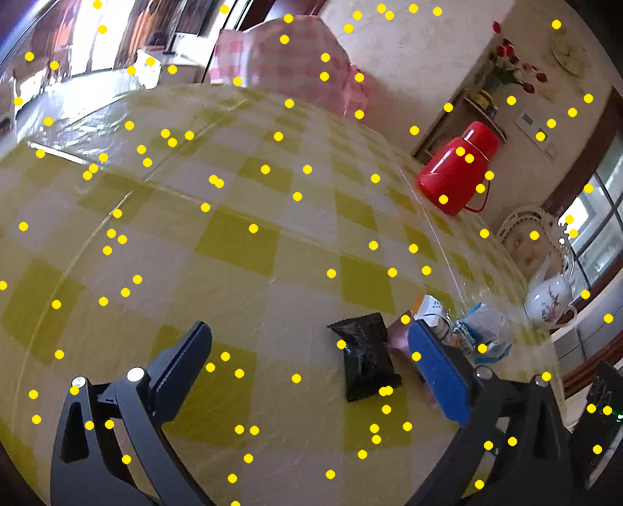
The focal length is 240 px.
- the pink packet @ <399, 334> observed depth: 15.5 cm
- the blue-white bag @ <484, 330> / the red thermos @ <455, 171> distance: 38.2 cm
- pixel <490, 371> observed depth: 6.2 cm
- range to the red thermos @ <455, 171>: 44.0 cm
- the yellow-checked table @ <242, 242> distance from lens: 17.3 cm
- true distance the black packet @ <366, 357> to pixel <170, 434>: 11.8 cm
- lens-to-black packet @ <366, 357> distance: 13.4 cm
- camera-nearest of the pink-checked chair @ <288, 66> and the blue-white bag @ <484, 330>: the blue-white bag
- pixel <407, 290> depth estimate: 22.7 cm
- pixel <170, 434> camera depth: 7.5 cm
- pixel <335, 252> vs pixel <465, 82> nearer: pixel <335, 252>
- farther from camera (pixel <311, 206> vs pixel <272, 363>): pixel <311, 206>
